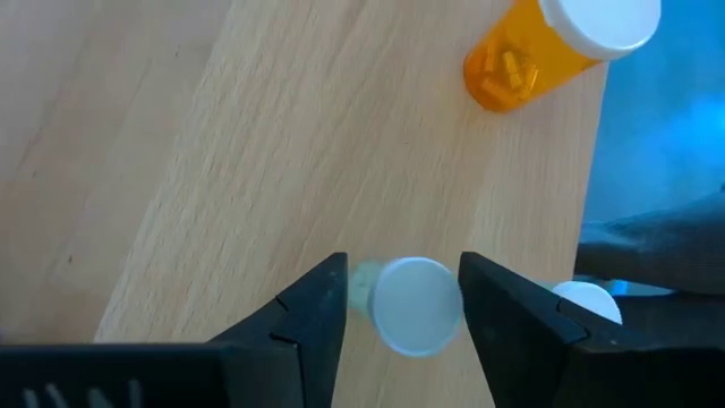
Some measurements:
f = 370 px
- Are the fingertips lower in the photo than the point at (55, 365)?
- No
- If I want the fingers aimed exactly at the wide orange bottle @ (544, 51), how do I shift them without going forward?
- 0.057 m to the right, then 0.064 m up
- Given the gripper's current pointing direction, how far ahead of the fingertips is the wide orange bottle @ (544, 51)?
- About 0.053 m
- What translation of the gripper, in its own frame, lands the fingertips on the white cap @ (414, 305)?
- 0.002 m to the right, then 0.001 m down, then 0.015 m back
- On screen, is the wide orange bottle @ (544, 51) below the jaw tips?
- No
